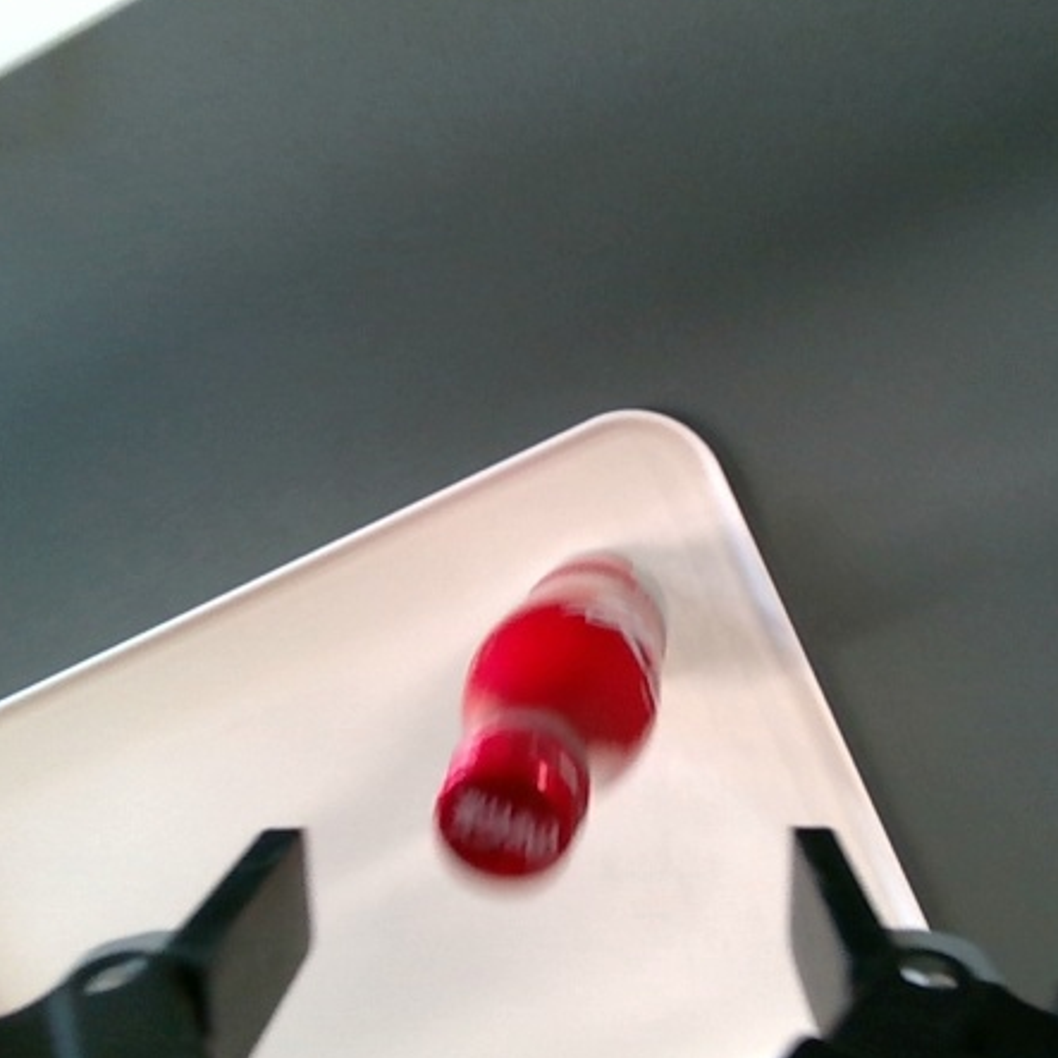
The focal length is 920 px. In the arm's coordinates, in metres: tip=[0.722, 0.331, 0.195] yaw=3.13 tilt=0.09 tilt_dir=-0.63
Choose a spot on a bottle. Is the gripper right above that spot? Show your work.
Bottle: at (536, 727)
Spot straight below the gripper: (564, 775)
Offset right in the picture ≈ -0.007 m
Offset up in the picture ≈ 0.007 m
Picture right, in the arm's axes = (cos(yaw), sin(yaw)) = (cos(3.13), sin(3.13)) = (-1.000, 0.012)
Picture up, in the arm's axes = (-sin(yaw), cos(yaw)) = (-0.012, -1.000)
Move = offset right × picture right + offset up × picture up = -0.007 × (-1.000, 0.012) + 0.007 × (-0.012, -1.000) = (0.007, -0.007) m
New position = tip + move = (0.722, 0.331) + (0.007, -0.007) = (0.729, 0.324) m
Distance to move = √(0.007² + (-0.007)²) = 0.010 m
Lined up (within 0.02 m)? 0.010 < 0.02, so yes
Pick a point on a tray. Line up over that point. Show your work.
Tray: at (180, 751)
Spot straight below the gripper: (564, 775)
Offset right in the picture ≈ -0.171 m
Offset up in the picture ≈ -0.044 m (measured parallel to the ground, though from here the point appears above the landing spot)
Picture right, in the arm's axes = (cos(yaw), sin(yaw)) = (cos(3.13), sin(3.13)) = (-1.000, 0.012)
Picture up, in the arm's axes = (-sin(yaw), cos(yaw)) = (-0.012, -1.000)
Move = offset right × picture right + offset up × picture up = -0.171 × (-1.000, 0.012) + (-0.044) × (-0.012, -1.000) = (0.172, 0.042) m
New position = tip + move = (0.722, 0.331) + (0.172, 0.042) = (0.894, 0.373) m
Distance to move = √(0.172² + 0.042²) = 0.177 m
Lined up before the move (within 0.02 m)? 0.177 ≥ 0.02, so no
